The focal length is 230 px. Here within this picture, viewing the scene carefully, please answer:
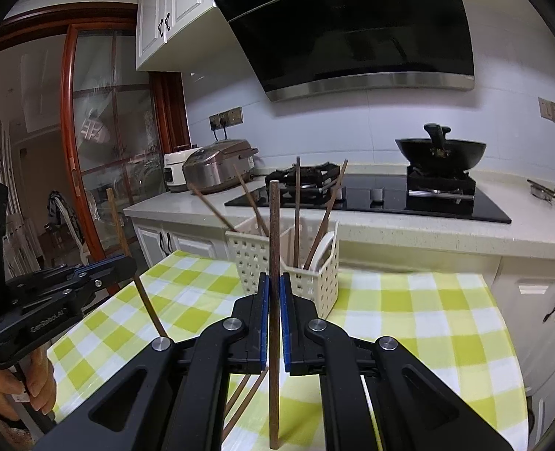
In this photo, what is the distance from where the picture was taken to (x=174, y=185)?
1.128 meters

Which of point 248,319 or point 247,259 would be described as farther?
point 247,259

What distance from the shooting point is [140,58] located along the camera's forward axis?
88.8 cm

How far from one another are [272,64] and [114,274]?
95.8 centimetres

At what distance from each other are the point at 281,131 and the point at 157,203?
2.368 feet

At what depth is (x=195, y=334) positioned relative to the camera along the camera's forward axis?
330mm

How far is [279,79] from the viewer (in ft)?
2.714

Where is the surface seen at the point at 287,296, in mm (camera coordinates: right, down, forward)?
(5, 32, 101)

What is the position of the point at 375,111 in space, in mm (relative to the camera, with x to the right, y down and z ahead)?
(413, -480, 806)

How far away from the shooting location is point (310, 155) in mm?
1046

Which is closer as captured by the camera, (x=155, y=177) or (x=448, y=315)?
(x=448, y=315)

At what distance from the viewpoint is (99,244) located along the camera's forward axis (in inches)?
40.41

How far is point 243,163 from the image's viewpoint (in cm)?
100.1

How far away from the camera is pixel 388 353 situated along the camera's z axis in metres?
0.062

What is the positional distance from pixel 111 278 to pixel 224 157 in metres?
0.860

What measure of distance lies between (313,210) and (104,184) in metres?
1.279

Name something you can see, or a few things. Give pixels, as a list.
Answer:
- glass door (110, 158)

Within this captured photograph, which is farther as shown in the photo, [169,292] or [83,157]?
[83,157]
